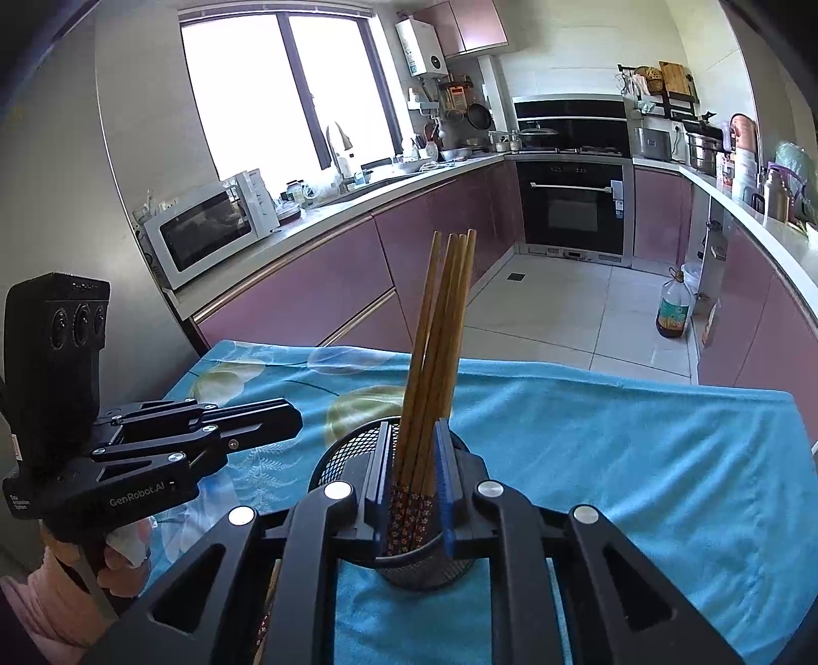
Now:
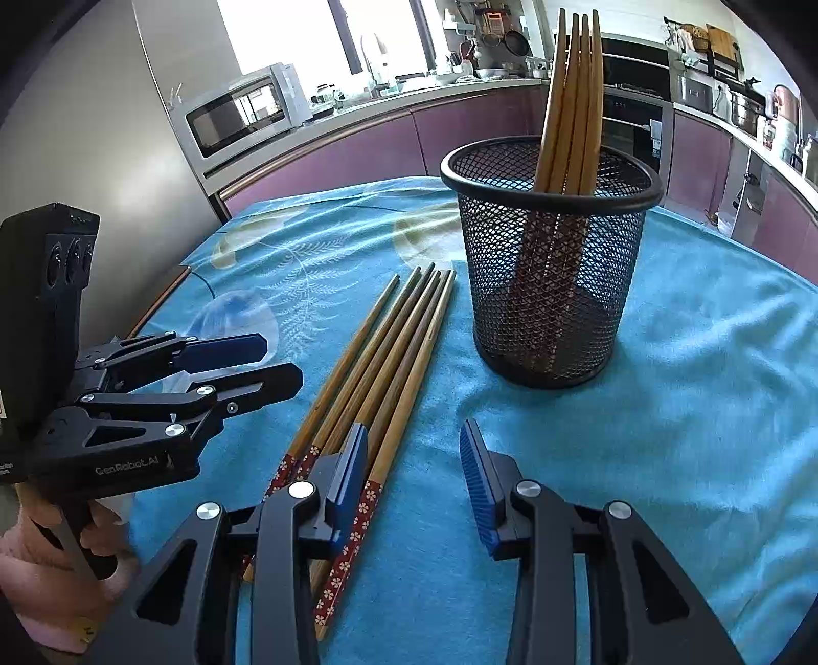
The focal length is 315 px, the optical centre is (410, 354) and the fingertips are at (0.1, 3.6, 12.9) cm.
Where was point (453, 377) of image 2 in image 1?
[353, 576]
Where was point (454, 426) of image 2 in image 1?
[351, 610]
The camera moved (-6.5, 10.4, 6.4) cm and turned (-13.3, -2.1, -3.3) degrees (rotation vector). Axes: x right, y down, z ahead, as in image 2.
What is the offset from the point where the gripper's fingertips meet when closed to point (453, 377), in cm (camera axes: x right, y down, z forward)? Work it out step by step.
Match in image 1: (353, 576)
Lens distortion: too large to triangulate
Depth by eye ≈ 16.0 cm
Right of the camera = (x - centre x) · depth / focal length = (453 - 410) · 16.0 / 315 = 2.2 cm
Down from the camera = (y - centre y) · depth / focal length = (377 - 354) · 16.0 / 315 = 1.2 cm
Offset = (right, down, depth) - fingertips = (2.2, 1.2, 16.0) - (0.1, 3.6, 12.9) = (2.1, -2.4, 3.1) cm
Between the fingers? no
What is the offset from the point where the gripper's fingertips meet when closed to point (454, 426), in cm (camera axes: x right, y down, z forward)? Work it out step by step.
Match in image 1: (351, 610)
Lens distortion: too large to triangulate
Depth by eye ≈ 14.1 cm
Right of the camera ≈ 2.1 cm
Down from the camera ≈ 3.3 cm
Offset = (right, down, depth) - fingertips = (2.1, 3.3, 14.1) - (0.1, 3.6, 12.9) = (2.0, -0.3, 1.2) cm
Between the fingers? maybe
